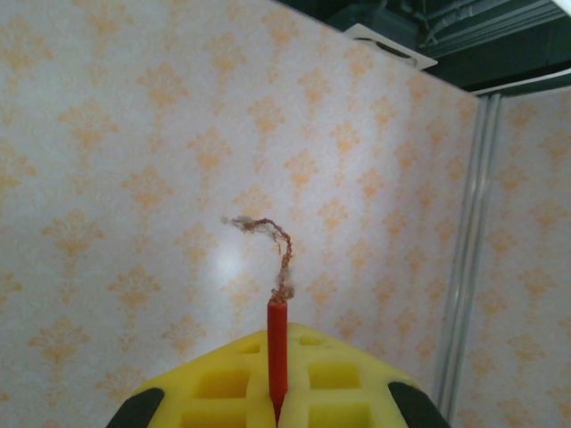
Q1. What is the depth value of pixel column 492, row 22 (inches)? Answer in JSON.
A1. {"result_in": 106.5}

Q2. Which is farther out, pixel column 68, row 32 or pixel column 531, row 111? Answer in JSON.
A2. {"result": "pixel column 531, row 111"}

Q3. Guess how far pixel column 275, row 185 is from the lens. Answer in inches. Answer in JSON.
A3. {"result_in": 20.0}

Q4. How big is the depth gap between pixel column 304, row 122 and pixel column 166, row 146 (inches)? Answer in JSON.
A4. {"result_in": 3.6}

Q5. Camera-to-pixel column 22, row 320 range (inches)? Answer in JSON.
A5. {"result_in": 14.7}

